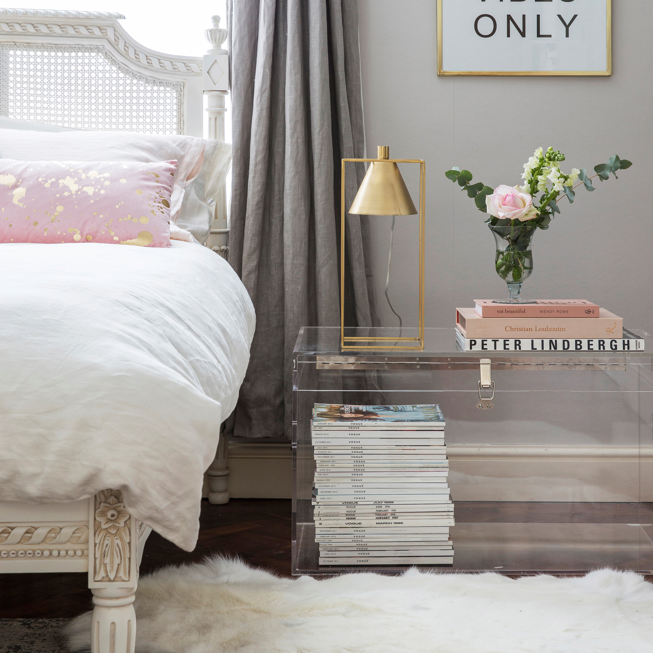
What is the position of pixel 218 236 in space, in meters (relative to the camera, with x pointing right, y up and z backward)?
(-0.32, 0.27, -2.26)

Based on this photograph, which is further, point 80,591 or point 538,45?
point 538,45

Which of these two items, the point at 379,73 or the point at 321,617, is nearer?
the point at 321,617

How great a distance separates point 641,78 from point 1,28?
195cm

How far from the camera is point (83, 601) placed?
1.58 meters

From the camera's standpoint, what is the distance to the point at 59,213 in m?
1.79

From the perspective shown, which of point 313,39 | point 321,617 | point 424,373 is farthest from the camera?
point 313,39

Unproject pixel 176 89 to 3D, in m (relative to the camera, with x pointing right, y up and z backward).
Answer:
(-0.47, 0.75, -2.35)

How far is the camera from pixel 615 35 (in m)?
2.22

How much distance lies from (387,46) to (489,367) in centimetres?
110

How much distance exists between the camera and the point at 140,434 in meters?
0.86

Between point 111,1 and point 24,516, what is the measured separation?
195 centimetres

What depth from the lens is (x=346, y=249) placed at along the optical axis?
7.25 ft

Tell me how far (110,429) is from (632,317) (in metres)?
1.88

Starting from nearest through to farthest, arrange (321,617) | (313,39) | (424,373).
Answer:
1. (321,617)
2. (424,373)
3. (313,39)

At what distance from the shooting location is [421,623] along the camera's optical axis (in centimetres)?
143

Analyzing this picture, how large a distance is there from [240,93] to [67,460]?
1.57 metres

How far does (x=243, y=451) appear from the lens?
2.32m

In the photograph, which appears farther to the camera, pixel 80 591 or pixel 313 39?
pixel 313 39

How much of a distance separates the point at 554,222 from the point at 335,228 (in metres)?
0.68

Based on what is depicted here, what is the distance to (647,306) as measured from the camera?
230 cm

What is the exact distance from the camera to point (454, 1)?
222 centimetres

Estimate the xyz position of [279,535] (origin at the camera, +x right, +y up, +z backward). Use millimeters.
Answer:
(-123, -549, -2000)
